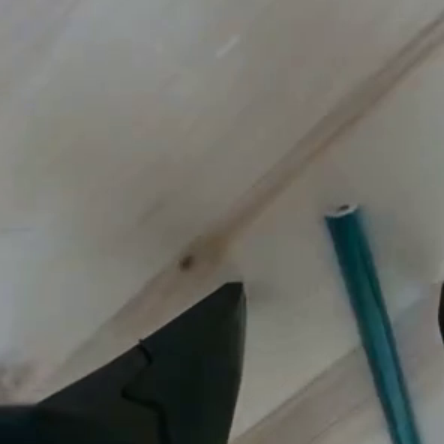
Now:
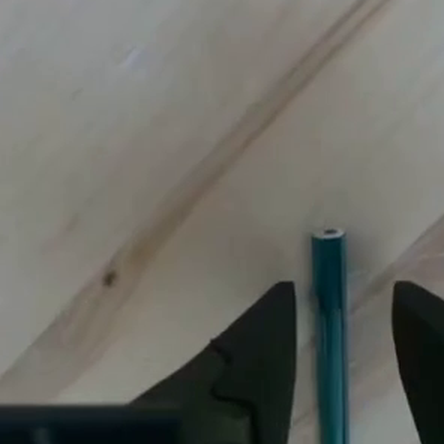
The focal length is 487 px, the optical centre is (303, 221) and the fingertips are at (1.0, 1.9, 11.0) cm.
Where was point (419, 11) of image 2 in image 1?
out of view
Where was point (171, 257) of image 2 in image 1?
[247, 247]
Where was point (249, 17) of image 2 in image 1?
[342, 16]
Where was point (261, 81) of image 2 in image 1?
[348, 81]
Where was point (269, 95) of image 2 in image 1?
[355, 95]
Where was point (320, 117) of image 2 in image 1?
[404, 119]
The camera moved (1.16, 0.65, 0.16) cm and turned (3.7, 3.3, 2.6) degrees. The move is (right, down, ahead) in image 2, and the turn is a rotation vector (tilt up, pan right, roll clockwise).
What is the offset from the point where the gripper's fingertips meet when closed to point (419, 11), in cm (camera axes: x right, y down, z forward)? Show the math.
Same point in image 1: out of view, so can't triangulate
Depth ≈ 10.3 cm
Right of the camera = (x - centre x) × depth / focal length = (419 - 303) × 10.3 / 487 = 2.5 cm
Down from the camera = (y - centre y) × depth / focal length = (11 - 221) × 10.3 / 487 = -4.4 cm
From the fingertips = (right, down, depth) - fingertips = (2.5, -4.4, 10.3) - (1.0, 1.9, 11.0) = (1.5, -6.3, -0.7) cm
Between the fingers? no
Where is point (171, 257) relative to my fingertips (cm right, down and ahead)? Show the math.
Same point in image 1: (247, 247)
Lens distortion: small
Without the rotation = (247, 247) rotated by (-3.7, -3.3, -2.6) degrees = (220, 282)
Parallax in x = 220 - 171 = 49 px
Pixels from centre = 220 - 303 = -83 px
Depth = (focal length × move right - pixels from centre × move ahead) / parallax = (487 × 1.16 - (-83) × 0.16) / 49 = (564.92 - (-13.28)) / 49 = 578.2 / 49 = 11.8 cm
Right of the camera = (x - centre x) × depth / focal length = (171 - 303) × 11.8 / 487 = -3.2 cm
Down from the camera = (y - centre y) × depth / focal length = (257 - 221) × 11.8 / 487 = 0.9 cm
From the fingertips = (right, down, depth) - fingertips = (-3.2, 0.9, 11.8) - (1.0, 1.9, 11.0) = (-4.2, -1.0, 0.8) cm
Between the fingers? maybe
